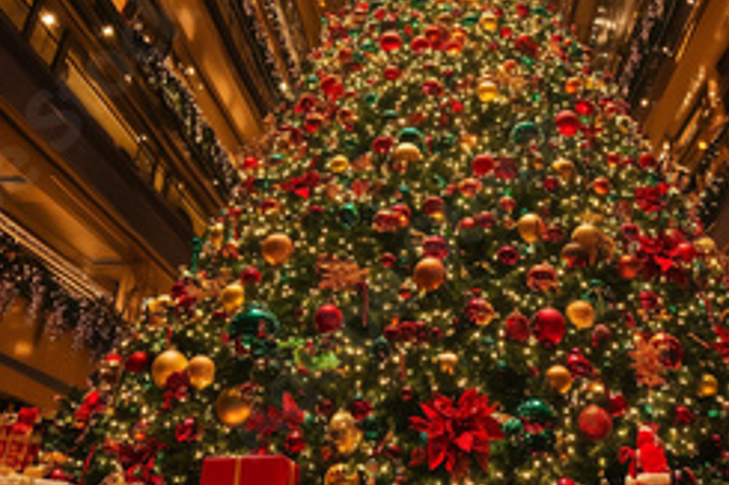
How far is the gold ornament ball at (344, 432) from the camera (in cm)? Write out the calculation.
Edge pixels: (333, 415), (355, 450)
Real size ~ 19.2 cm
Size in the image = sqrt((355 - 333)**2 + (450 - 415)**2) = 41 px
Focal length ~ 630 px
Distance = focal length * real size / size in the image = 630 * 19.2 / 41 = 295.0 cm
